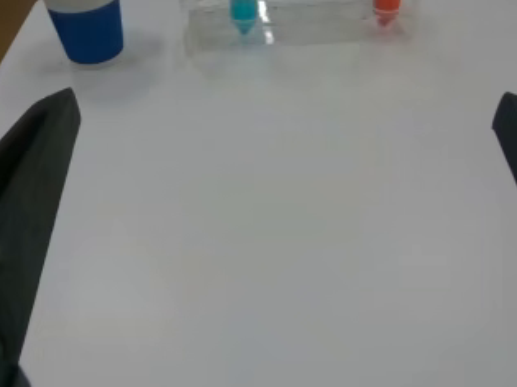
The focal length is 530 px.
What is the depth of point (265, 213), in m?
0.383
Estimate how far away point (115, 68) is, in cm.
53.4
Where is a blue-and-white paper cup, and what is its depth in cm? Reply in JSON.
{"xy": [87, 38], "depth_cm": 51.0}
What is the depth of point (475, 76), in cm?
50.0
